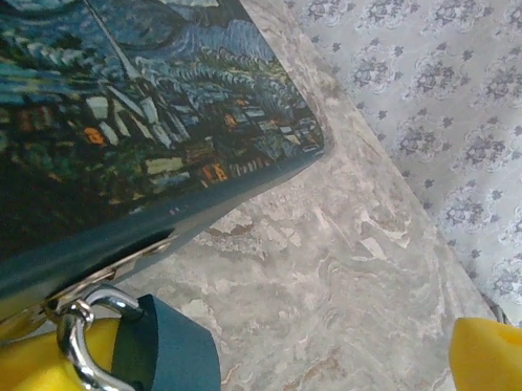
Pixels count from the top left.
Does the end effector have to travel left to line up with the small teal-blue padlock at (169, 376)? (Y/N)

Y

